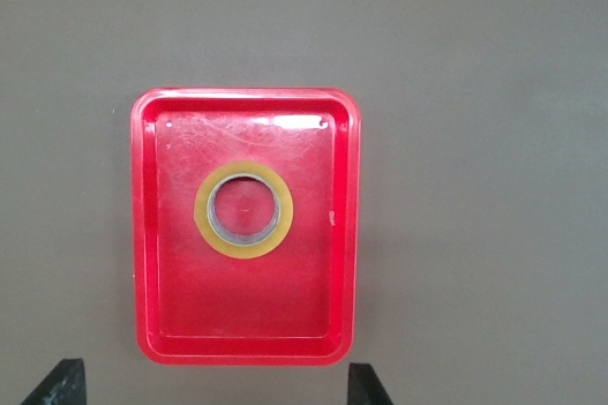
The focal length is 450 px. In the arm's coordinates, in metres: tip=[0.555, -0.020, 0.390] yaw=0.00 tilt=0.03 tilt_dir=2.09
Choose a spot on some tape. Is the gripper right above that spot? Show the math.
Tape: at (238, 246)
Going straight down, the gripper lands at: (242, 229)
Error right in the image ≈ -0.004 m
Error up in the image ≈ -0.012 m
Image right, in the arm's axes = (cos(yaw), sin(yaw)) = (cos(0.00), sin(0.00)) = (1.000, 0.000)
Image up, in the arm's axes = (-sin(yaw), cos(yaw)) = (0.000, 1.000)
Move = error right · image right + error up · image up = -0.004 · (1.000, 0.000) + (-0.012) · (0.000, 1.000) = (-0.004, -0.012) m
Target = tip + move = (0.555, -0.020) + (-0.004, -0.012) = (0.551, -0.032) m
Length of the move = √((-0.004)² + (-0.012)²) = 0.013 m
Lined up (within 0.02 m)? 0.013 < 0.02, so yes
